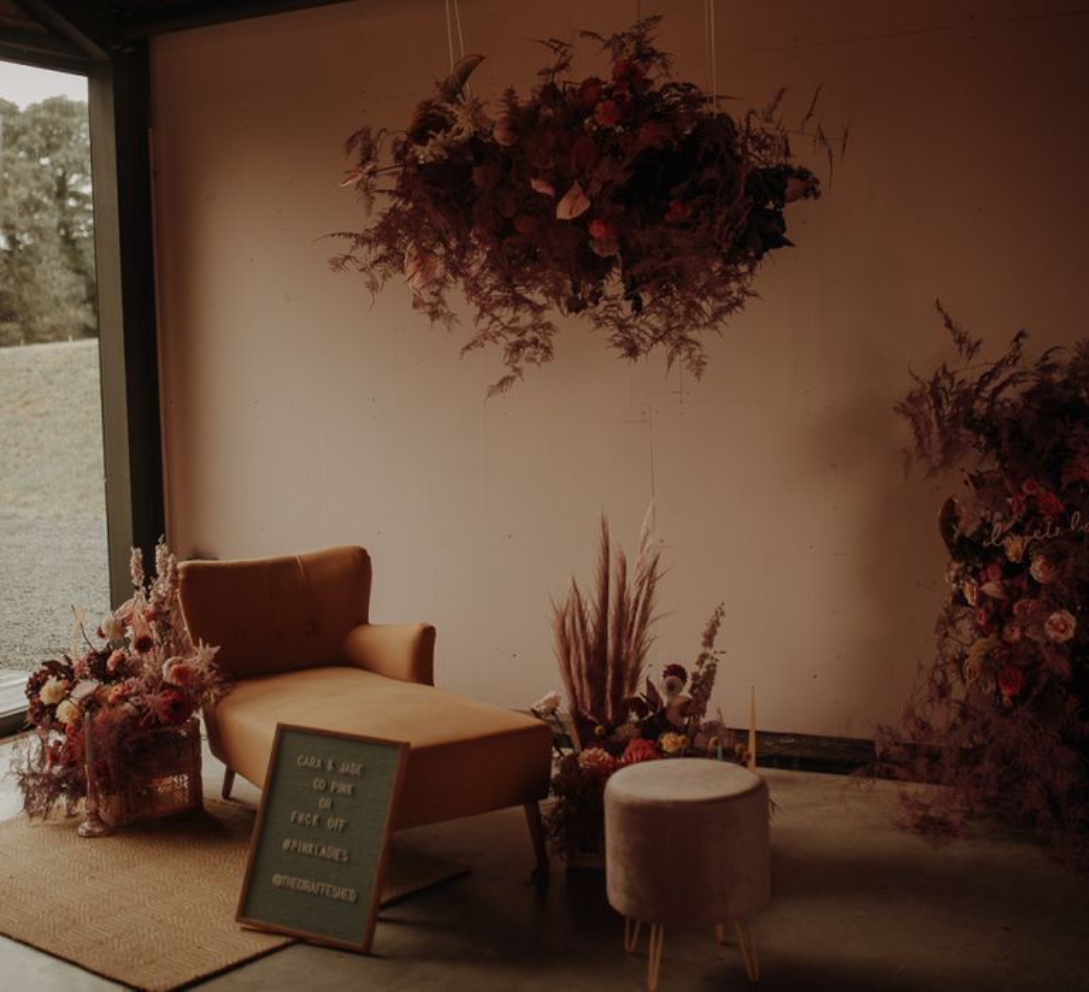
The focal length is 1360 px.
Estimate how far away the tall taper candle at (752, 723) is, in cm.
367.4
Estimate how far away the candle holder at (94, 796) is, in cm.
423.4
